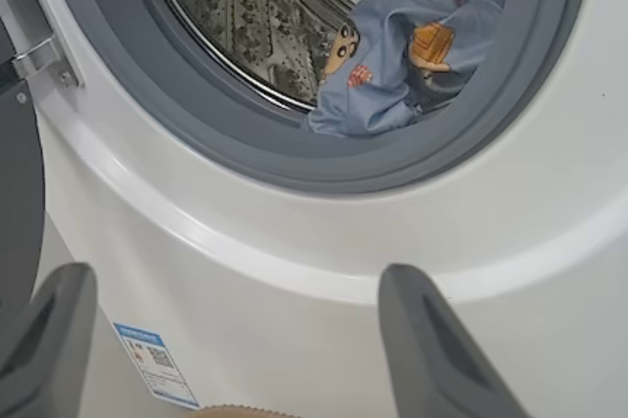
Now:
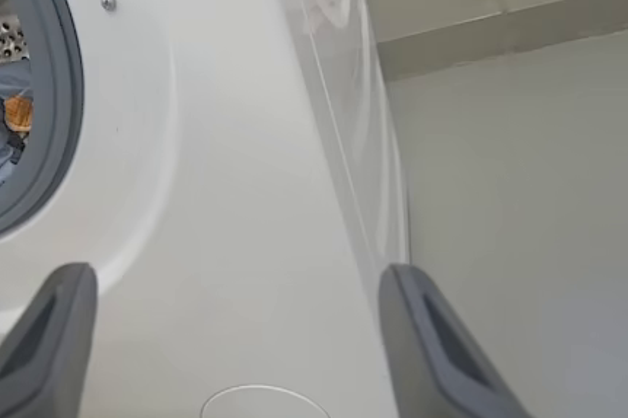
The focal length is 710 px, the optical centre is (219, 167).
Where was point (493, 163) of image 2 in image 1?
out of view
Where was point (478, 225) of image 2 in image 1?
out of view
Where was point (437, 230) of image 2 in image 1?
out of view
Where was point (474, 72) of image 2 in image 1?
out of view
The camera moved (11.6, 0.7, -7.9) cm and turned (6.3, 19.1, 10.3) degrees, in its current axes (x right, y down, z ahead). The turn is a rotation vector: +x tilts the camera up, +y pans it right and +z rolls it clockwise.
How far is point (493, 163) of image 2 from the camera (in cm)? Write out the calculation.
Match in image 1: out of view, so can't triangulate
Estimated depth ≈ 82.9 cm
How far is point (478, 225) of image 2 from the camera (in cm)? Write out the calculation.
Match in image 1: out of view, so can't triangulate
Estimated depth ≈ 74.2 cm
